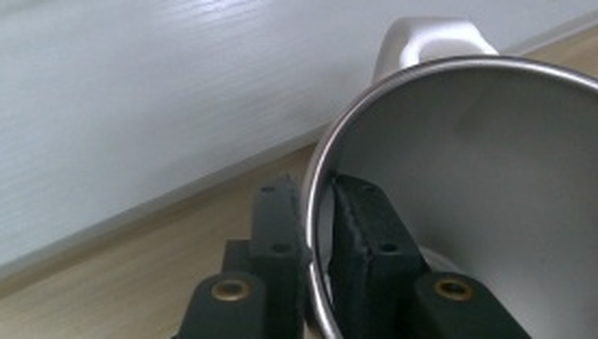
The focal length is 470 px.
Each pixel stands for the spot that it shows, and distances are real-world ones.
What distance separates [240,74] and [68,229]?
0.317 feet

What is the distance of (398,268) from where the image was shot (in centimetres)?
7.1

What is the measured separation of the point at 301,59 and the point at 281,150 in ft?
0.155

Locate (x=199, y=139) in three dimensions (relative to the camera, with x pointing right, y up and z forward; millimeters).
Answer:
(-41, 12, 189)

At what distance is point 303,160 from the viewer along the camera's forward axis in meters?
0.206

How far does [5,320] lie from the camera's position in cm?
15.9

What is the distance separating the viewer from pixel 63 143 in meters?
0.181

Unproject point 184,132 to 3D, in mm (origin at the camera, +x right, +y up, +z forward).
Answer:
(-47, 15, 190)

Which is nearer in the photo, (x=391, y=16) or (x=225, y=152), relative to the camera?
(x=225, y=152)

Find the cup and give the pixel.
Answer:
(545, 219)

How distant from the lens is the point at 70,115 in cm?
18.8

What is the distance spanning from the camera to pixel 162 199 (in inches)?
6.97

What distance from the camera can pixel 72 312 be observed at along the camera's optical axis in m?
0.164

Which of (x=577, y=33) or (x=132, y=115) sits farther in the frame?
(x=577, y=33)

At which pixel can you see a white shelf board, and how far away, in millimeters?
[134, 89], 197 millimeters

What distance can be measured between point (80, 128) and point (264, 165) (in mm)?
77

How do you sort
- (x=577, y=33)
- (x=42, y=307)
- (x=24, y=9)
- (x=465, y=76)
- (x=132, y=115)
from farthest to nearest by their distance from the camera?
(x=577, y=33) > (x=24, y=9) > (x=132, y=115) > (x=42, y=307) > (x=465, y=76)

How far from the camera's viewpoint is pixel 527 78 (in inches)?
4.04

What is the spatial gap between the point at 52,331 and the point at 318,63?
15.4 cm
